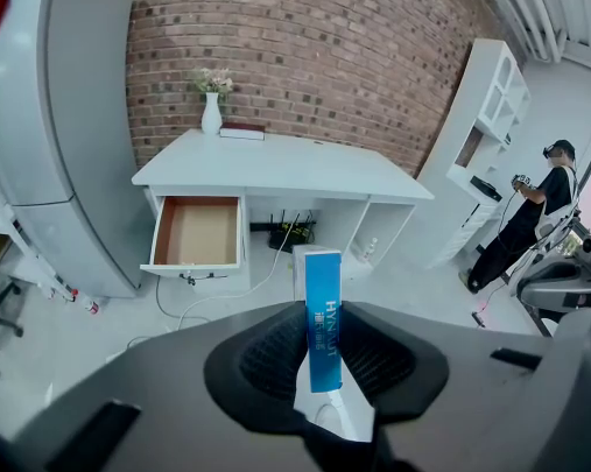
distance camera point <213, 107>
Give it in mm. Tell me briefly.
Judging by eye, point <213, 107> is 743 mm from the camera.

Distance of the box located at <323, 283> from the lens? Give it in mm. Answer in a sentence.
The distance from the camera to the box located at <323, 283> is 104 mm.

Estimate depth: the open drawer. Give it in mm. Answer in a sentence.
In camera coordinates, the open drawer has a depth of 689 mm.

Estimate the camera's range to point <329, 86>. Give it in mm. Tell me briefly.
Point <329, 86> lies at roughly 832 mm from the camera.

